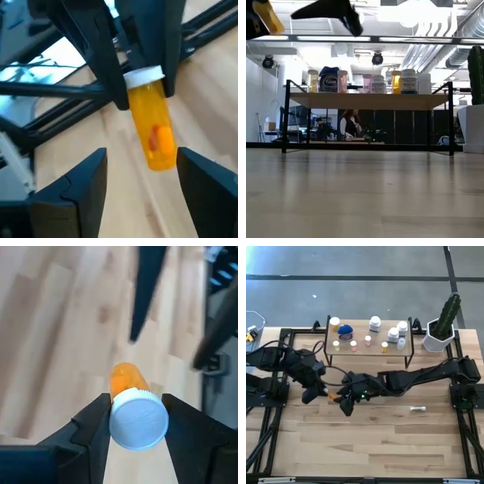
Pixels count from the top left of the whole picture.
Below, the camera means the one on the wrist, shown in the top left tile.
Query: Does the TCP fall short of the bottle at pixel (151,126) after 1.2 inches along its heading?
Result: no
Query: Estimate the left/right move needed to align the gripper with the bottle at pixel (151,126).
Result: right: 0.2 inches
